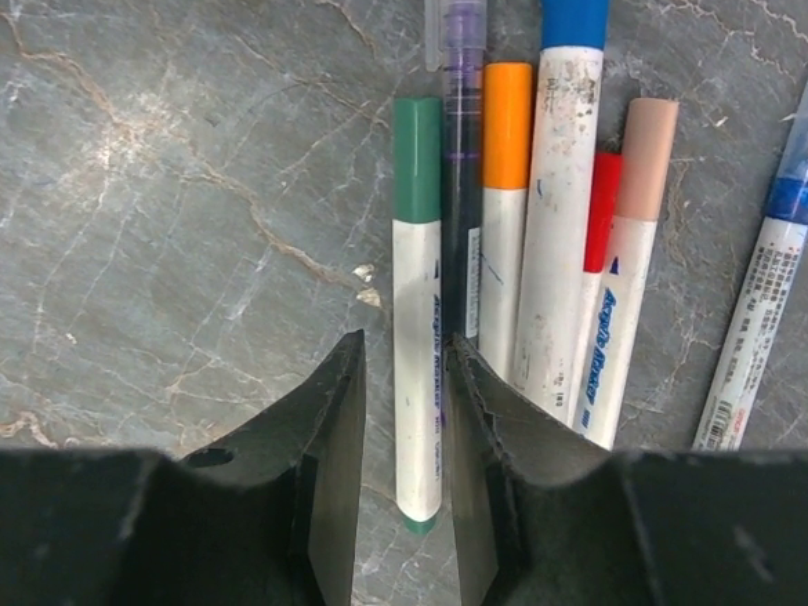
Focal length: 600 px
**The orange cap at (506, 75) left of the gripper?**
no

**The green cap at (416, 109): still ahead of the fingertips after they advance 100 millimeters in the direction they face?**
no

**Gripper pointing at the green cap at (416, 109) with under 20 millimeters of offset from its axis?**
no

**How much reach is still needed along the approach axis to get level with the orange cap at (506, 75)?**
46 millimeters

